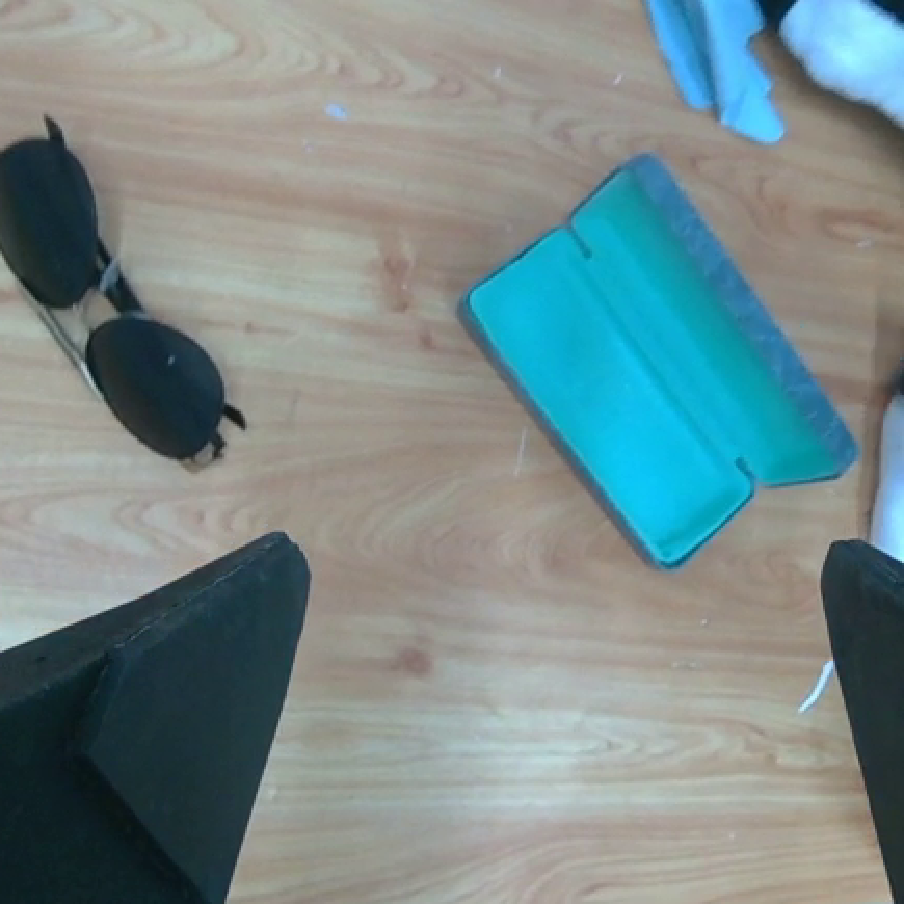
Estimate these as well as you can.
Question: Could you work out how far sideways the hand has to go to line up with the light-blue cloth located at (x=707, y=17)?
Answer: right by 0.065 meters

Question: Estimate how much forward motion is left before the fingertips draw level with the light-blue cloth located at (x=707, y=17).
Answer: 0.371 meters

